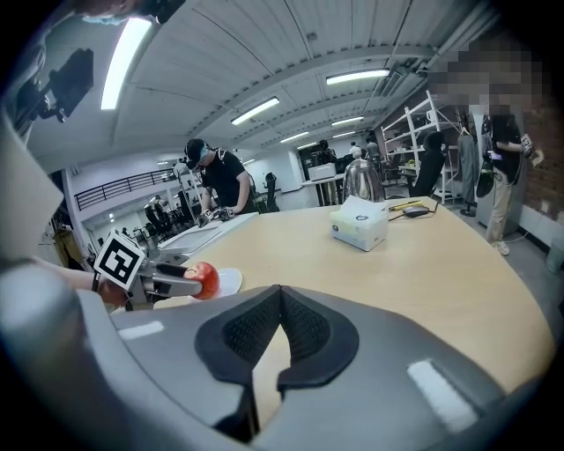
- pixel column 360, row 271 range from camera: 24cm
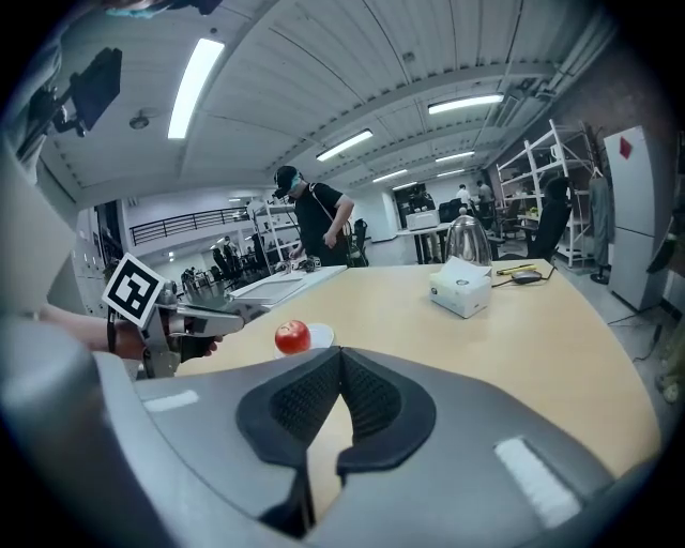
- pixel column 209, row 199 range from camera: 428cm
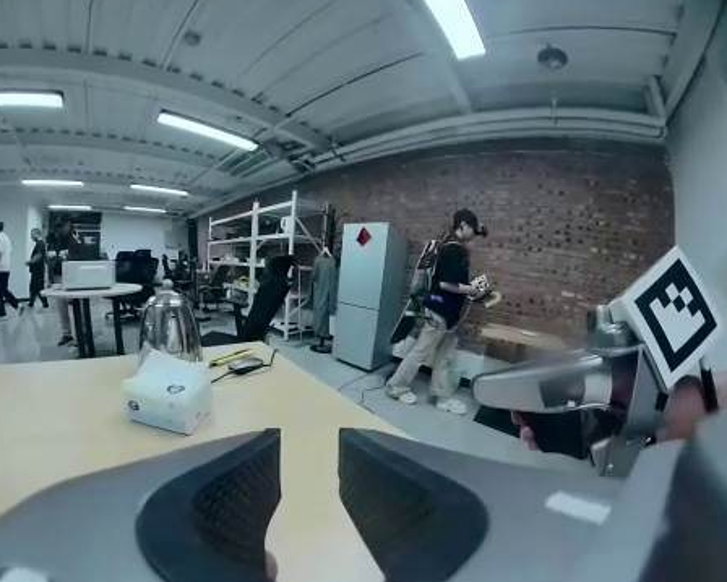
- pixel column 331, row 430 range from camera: 40cm
